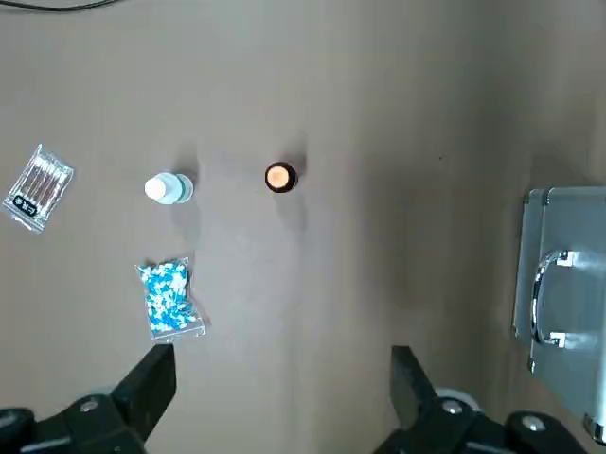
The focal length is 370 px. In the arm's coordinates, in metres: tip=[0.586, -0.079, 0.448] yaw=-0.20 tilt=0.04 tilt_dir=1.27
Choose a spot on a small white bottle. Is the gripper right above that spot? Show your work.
Small white bottle: at (167, 188)
Going straight down, the gripper lands at: (303, 238)
Offset right in the picture ≈ -0.190 m
Offset up in the picture ≈ 0.080 m
Picture right, in the arm's axes = (cos(yaw), sin(yaw)) = (cos(-0.20), sin(-0.20)) = (0.980, -0.199)
Picture up, in the arm's axes = (-sin(yaw), cos(yaw)) = (0.199, 0.980)
Move = offset right × picture right + offset up × picture up = -0.190 × (0.980, -0.199) + 0.080 × (0.199, 0.980) = (-0.170, 0.116) m
Goal = tip + move = (0.586, -0.079) + (-0.170, 0.116) = (0.416, 0.037) m
Length of the move = √((-0.170)² + 0.116²) = 0.206 m
Lined up (within 0.02 m)? 0.206 ≥ 0.02, so no
